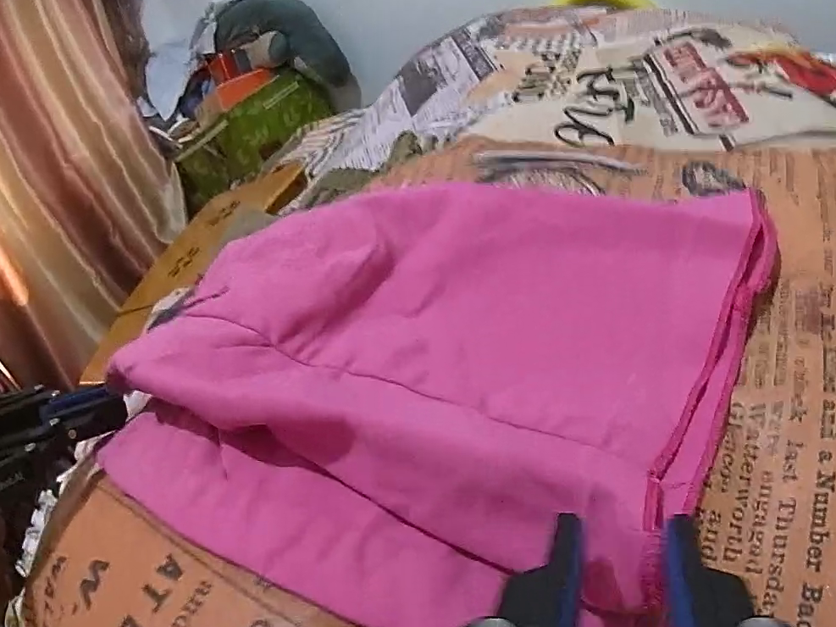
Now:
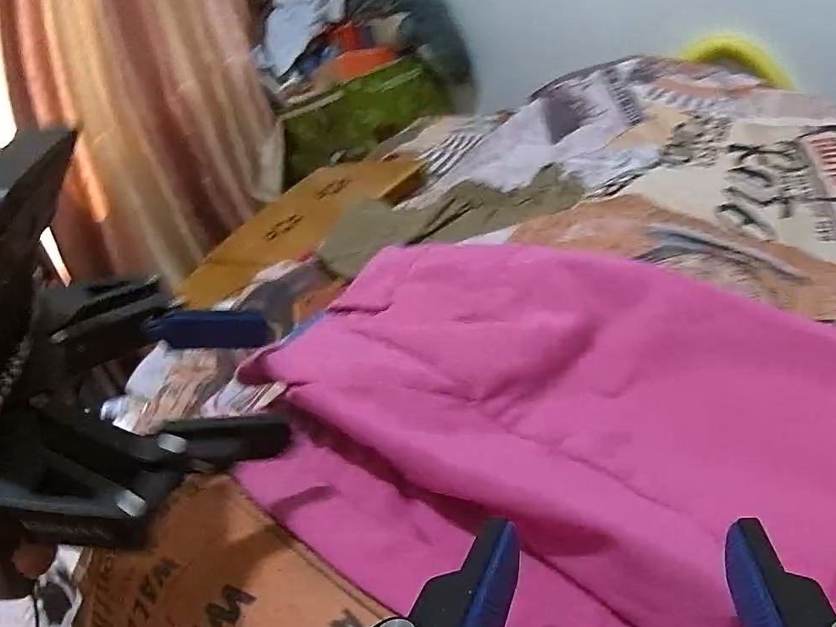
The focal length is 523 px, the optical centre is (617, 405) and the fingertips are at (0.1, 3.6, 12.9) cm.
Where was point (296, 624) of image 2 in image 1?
[132, 576]
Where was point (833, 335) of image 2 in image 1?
[655, 208]
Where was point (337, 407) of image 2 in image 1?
[151, 376]
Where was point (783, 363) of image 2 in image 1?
[602, 246]
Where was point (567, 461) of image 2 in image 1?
[355, 379]
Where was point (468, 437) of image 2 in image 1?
[263, 376]
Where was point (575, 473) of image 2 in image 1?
[359, 385]
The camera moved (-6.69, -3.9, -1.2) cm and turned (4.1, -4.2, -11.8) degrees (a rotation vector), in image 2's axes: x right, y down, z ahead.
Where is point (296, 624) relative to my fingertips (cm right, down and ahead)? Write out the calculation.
Match in image 1: (132, 576)
Lens distortion: too large to triangulate
Depth by eye ~ 14.1 cm
Right of the camera ~ -10.9 cm
Down from the camera ~ 7.4 cm
From the fingertips = (right, down, depth) - fingertips = (-10.9, 7.4, 14.1) - (0.1, 3.6, 12.9) = (-11.0, 3.8, 1.2) cm
Between the fingers? no
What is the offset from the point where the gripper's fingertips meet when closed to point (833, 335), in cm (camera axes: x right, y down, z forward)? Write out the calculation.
Match in image 1: (655, 208)
Lens distortion: too large to triangulate
Depth by eye ~ 27.5 cm
Right of the camera ~ 12.2 cm
Down from the camera ~ -3.9 cm
From the fingertips = (right, down, depth) - fingertips = (12.2, -3.9, 27.5) - (0.1, 3.6, 12.9) = (12.1, -7.5, 14.6) cm
Between the fingers? no
